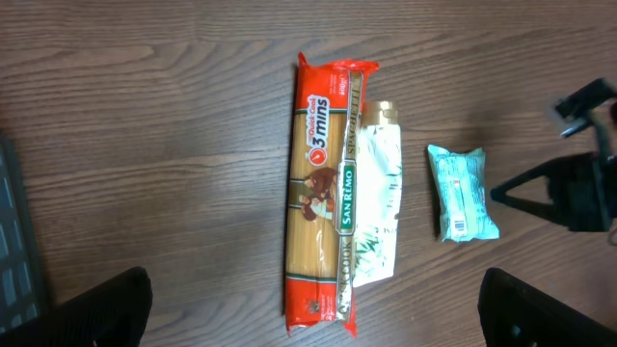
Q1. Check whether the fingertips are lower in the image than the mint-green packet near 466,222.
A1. Yes.

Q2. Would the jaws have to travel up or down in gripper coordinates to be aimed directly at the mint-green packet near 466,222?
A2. It's down in the gripper's frame.

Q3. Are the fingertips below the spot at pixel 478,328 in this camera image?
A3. No.

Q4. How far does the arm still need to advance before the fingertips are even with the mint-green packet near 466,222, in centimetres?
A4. Still 25.3 centimetres.

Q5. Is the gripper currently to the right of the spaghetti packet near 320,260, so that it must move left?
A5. no

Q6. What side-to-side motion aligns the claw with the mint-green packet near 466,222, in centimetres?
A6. That's 19.5 centimetres right.

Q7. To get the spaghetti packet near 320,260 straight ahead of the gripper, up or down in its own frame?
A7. Go down.

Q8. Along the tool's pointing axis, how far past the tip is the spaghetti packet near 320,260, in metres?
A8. 0.190 metres in the pointing direction.

